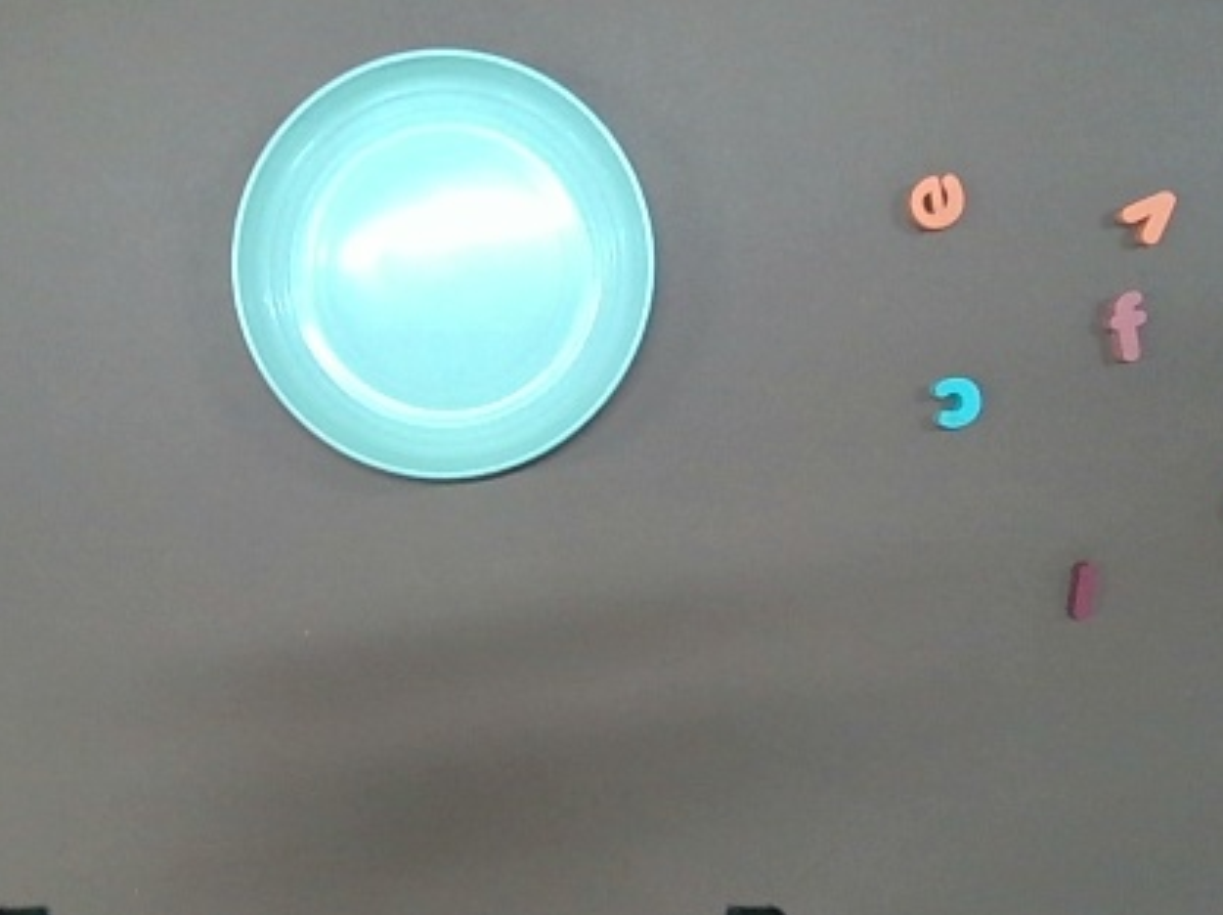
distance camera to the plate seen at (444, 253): 54.7 cm
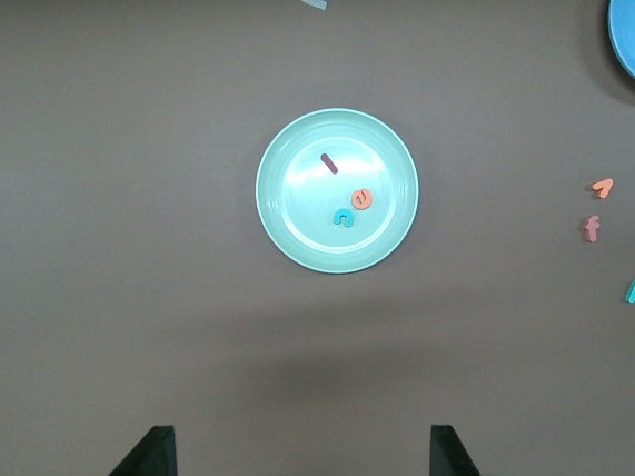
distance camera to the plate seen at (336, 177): 53.8 cm
